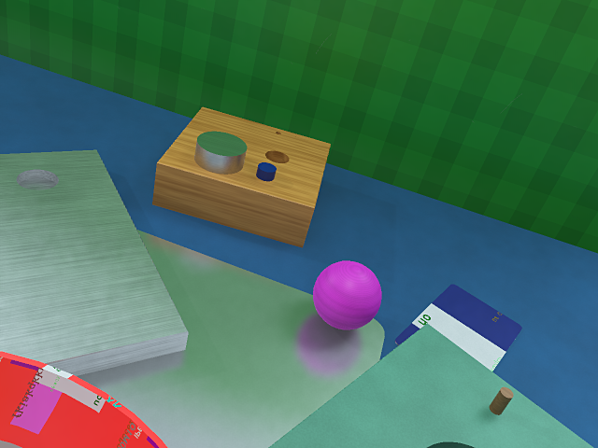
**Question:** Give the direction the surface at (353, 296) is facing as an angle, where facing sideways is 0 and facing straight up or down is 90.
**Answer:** About 40 degrees

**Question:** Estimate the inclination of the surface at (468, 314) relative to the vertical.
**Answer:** About 90 degrees

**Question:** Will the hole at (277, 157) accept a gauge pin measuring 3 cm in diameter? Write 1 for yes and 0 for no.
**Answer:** 0

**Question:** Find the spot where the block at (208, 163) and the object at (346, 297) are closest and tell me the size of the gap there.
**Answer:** About 5 cm

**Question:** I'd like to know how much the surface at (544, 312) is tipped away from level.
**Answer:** About 0 degrees

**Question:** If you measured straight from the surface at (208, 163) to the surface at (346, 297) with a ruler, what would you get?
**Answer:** About 13 cm

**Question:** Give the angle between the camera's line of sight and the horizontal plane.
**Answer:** About 33 degrees

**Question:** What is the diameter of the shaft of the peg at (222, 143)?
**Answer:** About 3 cm

